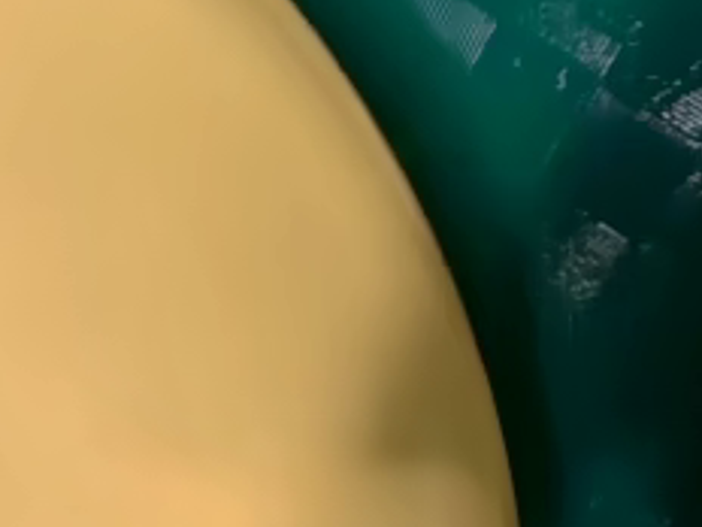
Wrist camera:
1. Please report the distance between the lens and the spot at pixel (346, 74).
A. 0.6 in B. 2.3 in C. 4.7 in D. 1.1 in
C
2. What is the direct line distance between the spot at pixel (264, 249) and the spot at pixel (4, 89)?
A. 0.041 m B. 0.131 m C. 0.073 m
A
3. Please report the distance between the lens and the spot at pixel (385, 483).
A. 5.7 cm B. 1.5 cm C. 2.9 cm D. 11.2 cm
D
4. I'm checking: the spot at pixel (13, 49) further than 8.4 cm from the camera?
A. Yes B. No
A
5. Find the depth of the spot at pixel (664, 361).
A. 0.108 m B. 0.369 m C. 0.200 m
A
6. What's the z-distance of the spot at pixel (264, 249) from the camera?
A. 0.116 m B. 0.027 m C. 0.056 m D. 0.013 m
A
